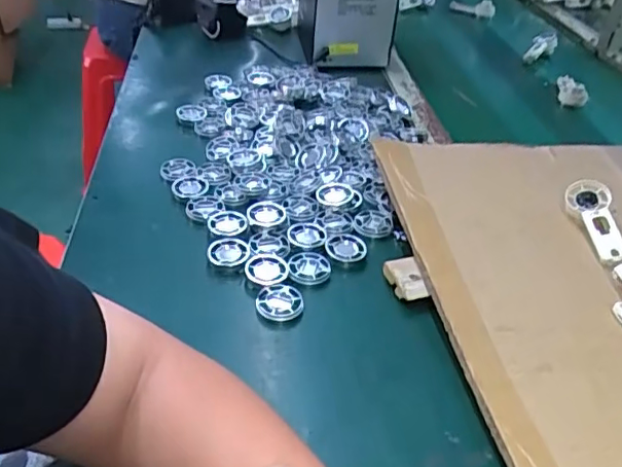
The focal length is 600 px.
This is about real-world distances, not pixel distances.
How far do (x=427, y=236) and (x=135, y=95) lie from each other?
0.45m

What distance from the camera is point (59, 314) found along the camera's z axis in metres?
0.29

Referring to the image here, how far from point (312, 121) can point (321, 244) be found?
21.6 cm

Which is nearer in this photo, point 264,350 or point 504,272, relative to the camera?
point 264,350

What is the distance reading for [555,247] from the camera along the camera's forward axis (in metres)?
0.58

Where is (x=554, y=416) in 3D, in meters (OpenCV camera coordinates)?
(0.168, 0.126, 0.425)

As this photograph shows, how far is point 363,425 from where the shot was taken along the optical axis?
17.15 inches

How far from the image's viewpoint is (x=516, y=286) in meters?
0.53

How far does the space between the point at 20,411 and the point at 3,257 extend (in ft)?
0.24

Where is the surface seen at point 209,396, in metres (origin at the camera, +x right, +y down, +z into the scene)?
(-0.056, 0.089, 0.323)

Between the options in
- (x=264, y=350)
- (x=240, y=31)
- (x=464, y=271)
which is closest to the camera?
(x=264, y=350)

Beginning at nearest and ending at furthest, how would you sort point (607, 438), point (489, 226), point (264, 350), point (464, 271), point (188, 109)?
point (607, 438), point (264, 350), point (464, 271), point (489, 226), point (188, 109)

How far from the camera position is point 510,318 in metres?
0.50

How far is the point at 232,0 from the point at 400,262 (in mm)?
839

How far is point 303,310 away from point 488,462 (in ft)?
0.59

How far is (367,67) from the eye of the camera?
992 millimetres

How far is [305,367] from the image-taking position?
46.5cm

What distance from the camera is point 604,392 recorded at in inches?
17.79

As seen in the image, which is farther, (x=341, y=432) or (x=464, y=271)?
(x=464, y=271)

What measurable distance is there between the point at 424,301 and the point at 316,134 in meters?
0.29

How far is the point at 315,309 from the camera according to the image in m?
0.52

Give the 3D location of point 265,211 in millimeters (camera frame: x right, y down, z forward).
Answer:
(-46, -22, 597)
